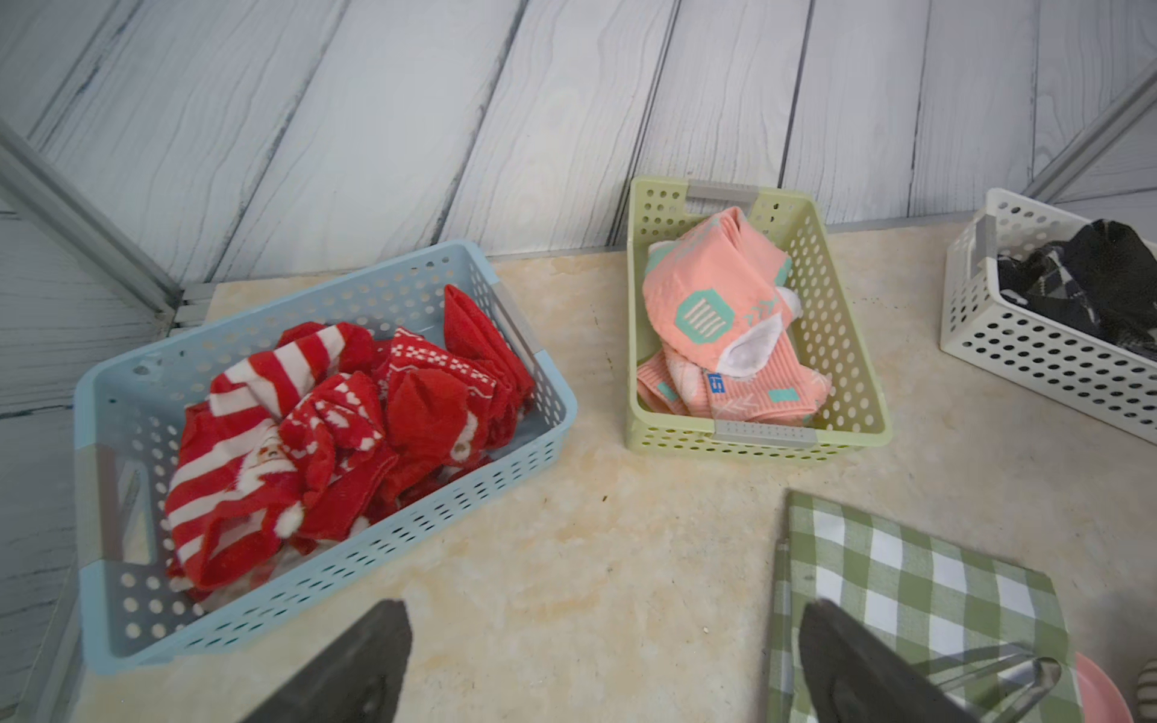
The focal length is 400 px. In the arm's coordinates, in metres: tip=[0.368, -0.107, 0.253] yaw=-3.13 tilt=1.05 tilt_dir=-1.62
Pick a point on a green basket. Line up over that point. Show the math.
Green basket: at (833, 325)
Going straight down, the gripper lands at: (561, 649)
Gap right in the picture ≈ 0.250 m
Gap up in the picture ≈ 0.244 m
Picture right, in the arm's axes = (cos(yaw), sin(yaw)) = (cos(-3.13), sin(-3.13)) = (-1.000, -0.012)
Picture up, in the arm's axes = (-sin(yaw), cos(yaw)) = (0.012, -1.000)
Move = gap right × picture right + gap up × picture up = 0.250 × (-1.000, -0.012) + 0.244 × (0.012, -1.000) = (-0.247, -0.247) m
Target = tip + move = (0.368, -0.107) + (-0.247, -0.247) = (0.121, -0.354) m
Distance to move = √((-0.247)² + (-0.247)²) = 0.349 m
Lined up to begin with (within 0.02 m)? 0.349 ≥ 0.02, so no
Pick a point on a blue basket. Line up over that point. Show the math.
Blue basket: at (325, 564)
Going straight down, the gripper lands at: (561, 649)
Gap right in the picture ≈ -0.152 m
Gap up in the picture ≈ 0.040 m
Picture right, in the arm's axes = (cos(yaw), sin(yaw)) = (cos(-3.13), sin(-3.13)) = (-1.000, -0.012)
Picture up, in the arm's axes = (-sin(yaw), cos(yaw)) = (0.012, -1.000)
Move = gap right × picture right + gap up × picture up = -0.152 × (-1.000, -0.012) + 0.040 × (0.012, -1.000) = (0.152, -0.038) m
Target = tip + move = (0.368, -0.107) + (0.152, -0.038) = (0.520, -0.145) m
Distance to move = √(0.152² + (-0.038)²) = 0.157 m
Lined up to begin with (within 0.02 m)? 0.157 ≥ 0.02, so no
